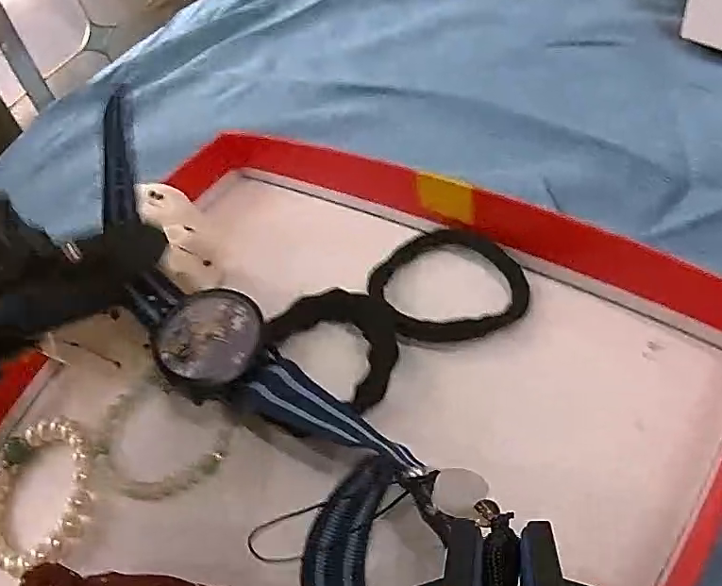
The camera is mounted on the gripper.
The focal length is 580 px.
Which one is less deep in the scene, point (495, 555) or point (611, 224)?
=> point (495, 555)
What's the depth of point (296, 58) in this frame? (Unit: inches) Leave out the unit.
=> 15.1
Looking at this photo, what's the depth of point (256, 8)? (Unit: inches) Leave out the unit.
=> 17.8
